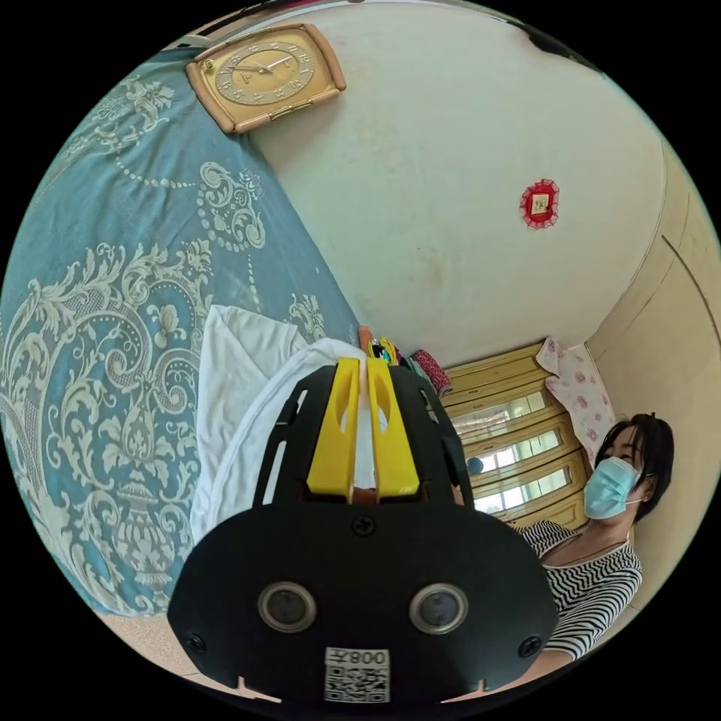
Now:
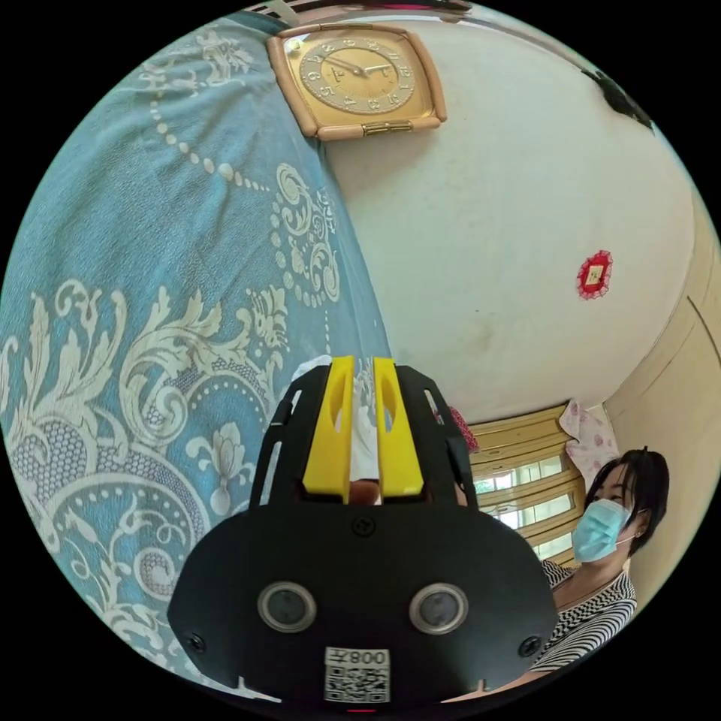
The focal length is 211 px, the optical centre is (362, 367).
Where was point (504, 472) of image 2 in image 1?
[485, 410]
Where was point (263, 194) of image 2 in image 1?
[190, 188]
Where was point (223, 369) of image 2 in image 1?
[168, 279]
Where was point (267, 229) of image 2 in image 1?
[194, 208]
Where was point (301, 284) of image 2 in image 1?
[223, 237]
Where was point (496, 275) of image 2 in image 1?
[429, 211]
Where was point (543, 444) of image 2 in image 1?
[522, 381]
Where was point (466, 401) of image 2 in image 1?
[435, 342]
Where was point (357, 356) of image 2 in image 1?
[290, 290]
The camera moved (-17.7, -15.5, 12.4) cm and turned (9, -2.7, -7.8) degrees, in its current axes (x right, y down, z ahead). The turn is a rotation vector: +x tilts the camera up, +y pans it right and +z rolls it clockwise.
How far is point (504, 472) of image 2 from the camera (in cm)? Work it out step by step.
In image 1: (485, 410)
Lens distortion: too large to triangulate
Depth by eye ≈ 190.2 cm
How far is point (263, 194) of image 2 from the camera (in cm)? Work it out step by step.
In image 1: (190, 188)
Lens distortion: too large to triangulate
Depth by eye ≈ 22.5 cm
